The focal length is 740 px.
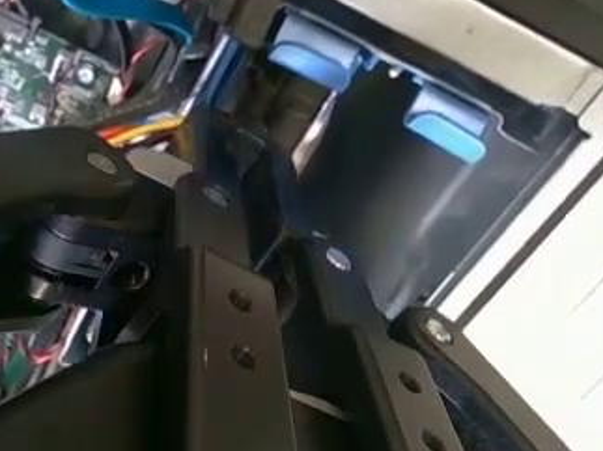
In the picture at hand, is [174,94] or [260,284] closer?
[260,284]

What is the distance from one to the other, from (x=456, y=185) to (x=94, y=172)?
113 millimetres

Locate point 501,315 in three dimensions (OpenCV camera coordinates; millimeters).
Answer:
(98, 45, 386)

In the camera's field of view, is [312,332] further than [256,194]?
No

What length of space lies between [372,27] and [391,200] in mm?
75

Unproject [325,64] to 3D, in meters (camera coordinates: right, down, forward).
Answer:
(0.004, -0.031, 0.143)

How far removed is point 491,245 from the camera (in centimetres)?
16.1

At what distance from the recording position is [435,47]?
13.2 cm

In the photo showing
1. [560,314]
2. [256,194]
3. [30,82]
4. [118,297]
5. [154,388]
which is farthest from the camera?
[560,314]

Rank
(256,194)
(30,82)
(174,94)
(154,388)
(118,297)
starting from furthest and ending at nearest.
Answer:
(30,82), (174,94), (256,194), (118,297), (154,388)

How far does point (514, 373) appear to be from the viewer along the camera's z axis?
1.327 feet

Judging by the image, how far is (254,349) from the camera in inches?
3.33

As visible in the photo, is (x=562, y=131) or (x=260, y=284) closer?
(x=260, y=284)

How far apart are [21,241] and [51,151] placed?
14mm

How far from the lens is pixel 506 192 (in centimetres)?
16.5

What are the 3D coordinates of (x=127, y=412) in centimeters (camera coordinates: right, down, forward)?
(-1.8, 2.0, 7.7)

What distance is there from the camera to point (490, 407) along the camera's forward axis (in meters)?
0.11

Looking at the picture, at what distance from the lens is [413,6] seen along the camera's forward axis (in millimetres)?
128

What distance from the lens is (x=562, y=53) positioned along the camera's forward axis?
5.26 inches

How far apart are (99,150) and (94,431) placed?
0.05 m

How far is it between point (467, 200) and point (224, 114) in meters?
0.07

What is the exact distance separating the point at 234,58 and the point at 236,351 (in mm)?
84

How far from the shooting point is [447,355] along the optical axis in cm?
11.4
